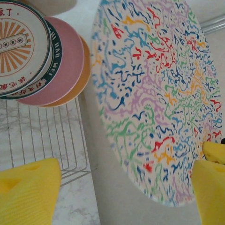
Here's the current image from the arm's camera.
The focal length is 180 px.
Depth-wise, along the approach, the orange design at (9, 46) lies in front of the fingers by 269 millimeters.
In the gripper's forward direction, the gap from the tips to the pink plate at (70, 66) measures 293 millimeters.
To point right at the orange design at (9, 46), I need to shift 212 millimeters to the left and 13 millimeters up.
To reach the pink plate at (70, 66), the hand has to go left.
